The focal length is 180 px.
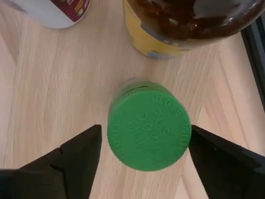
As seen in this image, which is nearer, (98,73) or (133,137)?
(133,137)

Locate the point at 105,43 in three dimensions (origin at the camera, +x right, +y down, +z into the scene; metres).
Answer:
(-0.027, -0.056, 0.179)

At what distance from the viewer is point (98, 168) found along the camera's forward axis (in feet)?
0.643

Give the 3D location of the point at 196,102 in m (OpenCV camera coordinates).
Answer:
(0.067, 0.003, 0.189)

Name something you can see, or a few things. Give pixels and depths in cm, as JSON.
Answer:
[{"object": "green-capped bottle", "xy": [148, 132], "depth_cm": 9.3}]

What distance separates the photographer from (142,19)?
0.083m

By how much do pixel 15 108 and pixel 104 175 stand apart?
0.120 meters

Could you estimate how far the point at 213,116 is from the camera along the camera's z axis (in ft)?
0.768

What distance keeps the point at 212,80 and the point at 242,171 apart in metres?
0.182

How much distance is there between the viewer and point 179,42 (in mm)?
85

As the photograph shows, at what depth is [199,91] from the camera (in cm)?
18.8

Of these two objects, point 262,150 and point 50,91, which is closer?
point 50,91

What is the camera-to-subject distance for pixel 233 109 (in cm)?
23.4

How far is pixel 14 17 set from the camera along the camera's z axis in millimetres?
216

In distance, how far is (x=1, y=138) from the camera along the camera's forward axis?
236mm

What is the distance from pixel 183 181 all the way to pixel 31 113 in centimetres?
21.1

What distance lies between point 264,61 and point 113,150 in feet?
0.711

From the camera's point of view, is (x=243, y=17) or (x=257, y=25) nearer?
(x=243, y=17)
